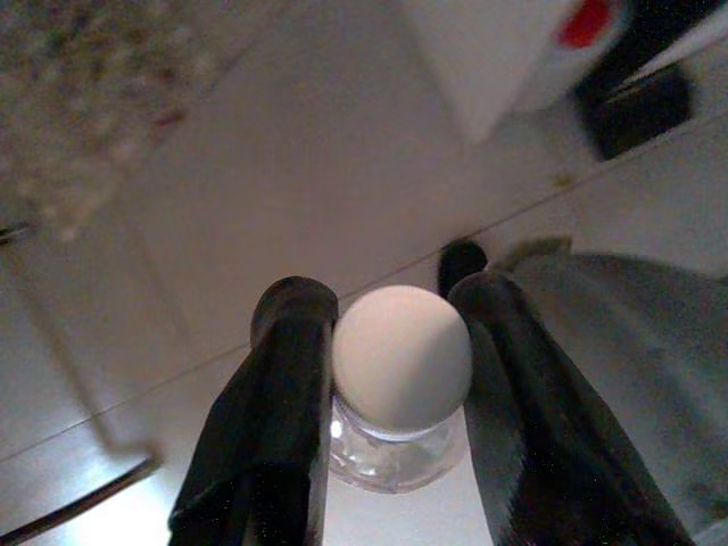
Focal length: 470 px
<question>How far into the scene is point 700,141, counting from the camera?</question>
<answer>61.1 centimeters</answer>
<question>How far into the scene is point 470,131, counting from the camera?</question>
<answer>61.1 centimeters</answer>
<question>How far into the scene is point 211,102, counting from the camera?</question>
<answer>66.6 centimeters</answer>
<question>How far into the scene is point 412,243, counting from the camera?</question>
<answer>66.2 centimeters</answer>
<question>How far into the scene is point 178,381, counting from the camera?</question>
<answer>71.7 centimeters</answer>
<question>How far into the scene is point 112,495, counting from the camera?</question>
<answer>68.9 centimeters</answer>
